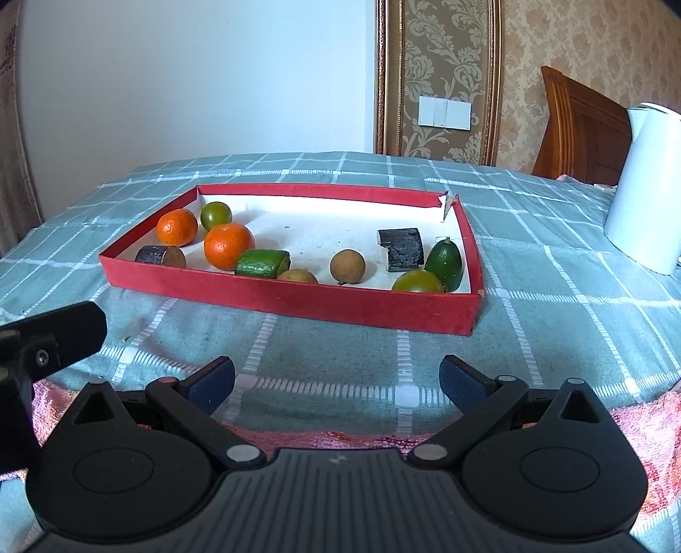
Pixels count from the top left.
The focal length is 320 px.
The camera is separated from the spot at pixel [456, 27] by 65.4 centimetres.
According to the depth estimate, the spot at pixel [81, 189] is 81.9 centimetres from the camera.
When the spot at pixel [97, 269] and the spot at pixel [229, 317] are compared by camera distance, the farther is the spot at pixel [97, 269].
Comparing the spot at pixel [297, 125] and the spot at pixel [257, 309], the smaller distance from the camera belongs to the spot at pixel [257, 309].
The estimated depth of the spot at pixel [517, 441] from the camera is 5.4 centimetres.
